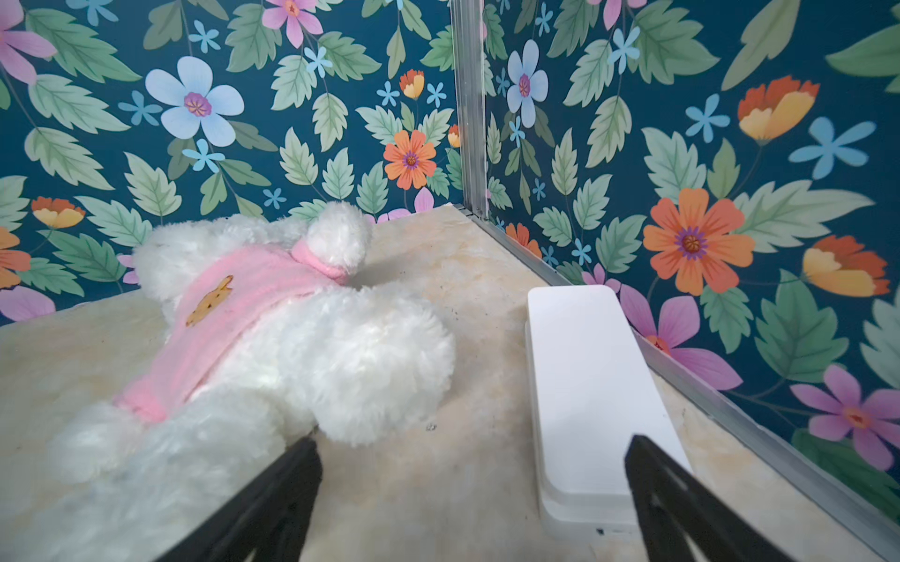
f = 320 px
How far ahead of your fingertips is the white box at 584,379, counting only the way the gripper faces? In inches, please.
3.1 inches.
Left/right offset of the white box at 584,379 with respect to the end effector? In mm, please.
69 millimetres right.
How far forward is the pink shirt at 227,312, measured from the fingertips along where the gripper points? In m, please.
0.088 metres.
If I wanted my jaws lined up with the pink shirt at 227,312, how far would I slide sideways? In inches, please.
5.4 inches left.
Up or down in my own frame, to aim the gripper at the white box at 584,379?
Down.
